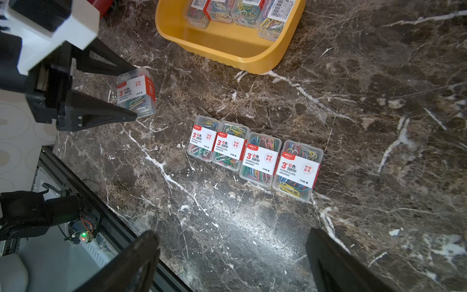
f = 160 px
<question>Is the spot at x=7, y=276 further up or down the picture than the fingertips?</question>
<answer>Down.</answer>
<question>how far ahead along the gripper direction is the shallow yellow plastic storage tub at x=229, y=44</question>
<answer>Approx. 28.2 centimetres.</answer>
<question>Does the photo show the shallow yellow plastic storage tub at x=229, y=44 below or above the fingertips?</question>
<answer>Above.</answer>
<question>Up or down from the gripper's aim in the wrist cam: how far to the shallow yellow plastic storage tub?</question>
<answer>10.9 centimetres up.</answer>
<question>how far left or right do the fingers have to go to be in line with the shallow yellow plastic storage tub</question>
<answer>0.9 centimetres to the left.</answer>
